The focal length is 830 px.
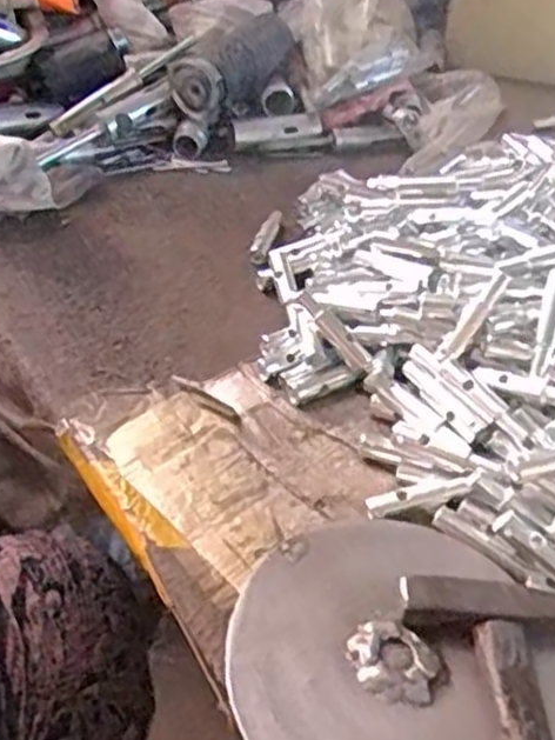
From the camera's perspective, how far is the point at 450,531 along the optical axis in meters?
0.370

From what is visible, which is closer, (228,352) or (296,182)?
(228,352)

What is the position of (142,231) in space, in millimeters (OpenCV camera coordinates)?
(-90, -93, 548)

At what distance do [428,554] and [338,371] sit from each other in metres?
0.122

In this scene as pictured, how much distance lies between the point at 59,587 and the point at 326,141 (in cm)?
38.4

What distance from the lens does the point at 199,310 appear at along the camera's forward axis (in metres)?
0.489

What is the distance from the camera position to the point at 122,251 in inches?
20.66

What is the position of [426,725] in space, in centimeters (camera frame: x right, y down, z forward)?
(5.2, 12.5, 30.7)

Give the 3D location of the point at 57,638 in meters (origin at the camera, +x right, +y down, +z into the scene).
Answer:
(-0.116, 0.140, 0.442)

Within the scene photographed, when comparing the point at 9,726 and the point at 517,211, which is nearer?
the point at 9,726

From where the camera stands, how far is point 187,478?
389mm

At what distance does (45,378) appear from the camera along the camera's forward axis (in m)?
0.437

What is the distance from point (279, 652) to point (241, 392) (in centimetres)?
15.0

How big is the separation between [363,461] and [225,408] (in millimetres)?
73

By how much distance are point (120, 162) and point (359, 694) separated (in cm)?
43.2

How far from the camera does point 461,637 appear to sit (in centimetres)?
32.7

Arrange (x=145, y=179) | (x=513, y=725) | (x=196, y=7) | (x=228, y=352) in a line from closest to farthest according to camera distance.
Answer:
(x=513, y=725)
(x=228, y=352)
(x=145, y=179)
(x=196, y=7)

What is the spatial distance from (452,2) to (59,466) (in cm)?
59.2

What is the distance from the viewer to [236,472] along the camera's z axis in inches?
15.52

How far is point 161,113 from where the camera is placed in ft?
2.051

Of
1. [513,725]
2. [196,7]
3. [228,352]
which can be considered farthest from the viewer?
[196,7]

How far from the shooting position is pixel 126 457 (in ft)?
1.297

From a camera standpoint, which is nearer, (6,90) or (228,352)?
(228,352)
